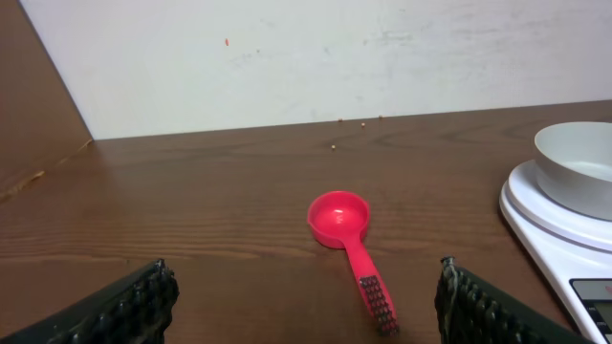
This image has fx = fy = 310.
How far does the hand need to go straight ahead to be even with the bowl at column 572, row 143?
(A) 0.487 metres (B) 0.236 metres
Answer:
(B) 0.236 metres
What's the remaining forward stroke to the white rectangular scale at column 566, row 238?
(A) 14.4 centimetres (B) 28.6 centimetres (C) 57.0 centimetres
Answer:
(A) 14.4 centimetres
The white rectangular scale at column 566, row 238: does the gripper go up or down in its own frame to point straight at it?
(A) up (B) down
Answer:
(B) down
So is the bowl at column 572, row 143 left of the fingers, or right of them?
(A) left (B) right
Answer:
(B) right
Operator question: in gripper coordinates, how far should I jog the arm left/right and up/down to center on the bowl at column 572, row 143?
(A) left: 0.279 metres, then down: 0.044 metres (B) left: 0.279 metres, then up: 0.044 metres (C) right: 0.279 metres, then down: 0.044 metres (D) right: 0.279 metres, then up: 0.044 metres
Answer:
(C) right: 0.279 metres, then down: 0.044 metres
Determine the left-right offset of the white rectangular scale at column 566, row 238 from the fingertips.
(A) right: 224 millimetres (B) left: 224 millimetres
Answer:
(A) right: 224 millimetres
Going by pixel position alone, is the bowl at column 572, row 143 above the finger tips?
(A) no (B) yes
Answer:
(B) yes
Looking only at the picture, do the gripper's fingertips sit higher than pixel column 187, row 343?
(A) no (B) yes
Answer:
(B) yes
